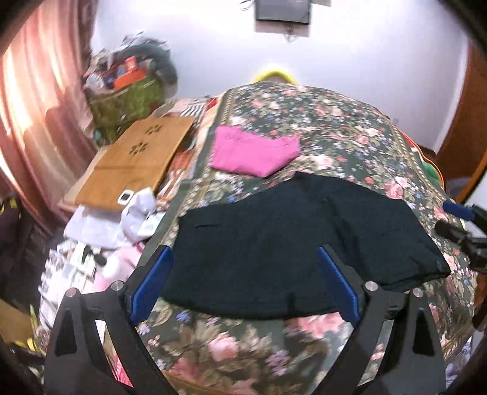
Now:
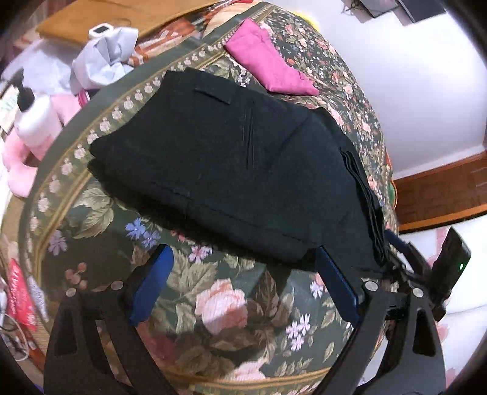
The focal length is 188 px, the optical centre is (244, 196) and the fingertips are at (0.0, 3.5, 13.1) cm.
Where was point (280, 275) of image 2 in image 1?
[261, 325]
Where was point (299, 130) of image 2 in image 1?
[270, 215]
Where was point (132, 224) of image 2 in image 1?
[180, 314]
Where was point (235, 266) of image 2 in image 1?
[230, 324]
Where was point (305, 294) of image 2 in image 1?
[281, 335]
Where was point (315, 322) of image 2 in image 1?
[294, 354]
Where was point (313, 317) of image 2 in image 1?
[292, 351]
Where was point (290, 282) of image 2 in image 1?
[267, 329]
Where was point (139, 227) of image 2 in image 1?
[183, 314]
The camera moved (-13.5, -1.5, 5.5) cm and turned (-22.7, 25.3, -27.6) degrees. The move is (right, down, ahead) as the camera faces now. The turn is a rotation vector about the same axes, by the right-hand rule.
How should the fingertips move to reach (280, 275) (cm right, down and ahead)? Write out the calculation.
Same point in image 1: (261, 325)
Lens distortion: too large to triangulate
Depth by eye ≈ 12.3 cm
Right of the camera ≈ 2.6 cm
Down from the camera ≈ 5.6 cm
Offset = (right, down, depth) - fingertips = (2.6, 5.6, 12.3) - (0.0, 3.5, 13.1) = (2.6, 2.1, -0.8) cm
Between the fingers? no
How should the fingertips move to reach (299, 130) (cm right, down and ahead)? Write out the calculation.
Same point in image 1: (270, 215)
Lens distortion: small
With the camera's turn undone = (270, 215) rotated by (22.7, -25.3, 27.6) degrees = (193, 129)
Disparity in x = 193 - 299 = -106 px
Pixels from centre = 193 - 244 = -51 px
Depth = (focal length * move right - pixels from centre * move ahead) / disparity = (188 * (-13.5) - (-51) * 5.5) / (-106) = (-2538 - (-280.5)) / (-106) = -2257.5 / (-106) = 21.3 cm
Right of the camera ≈ 6.7 cm
Down from the camera ≈ -8.0 cm
Offset = (right, down, depth) - fingertips = (6.7, -8.0, 21.3) - (0.0, 3.5, 13.1) = (6.7, -11.5, 8.2) cm
Between the fingers? no
